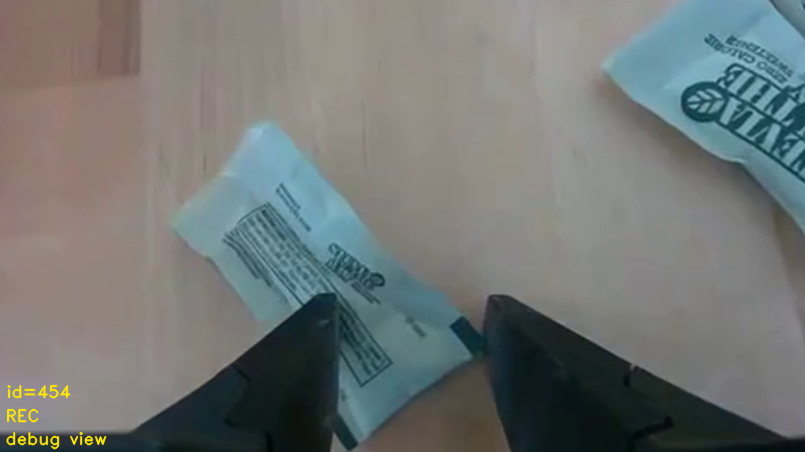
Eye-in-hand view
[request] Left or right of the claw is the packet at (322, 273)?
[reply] left
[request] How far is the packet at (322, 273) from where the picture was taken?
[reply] roughly 11.0 centimeters
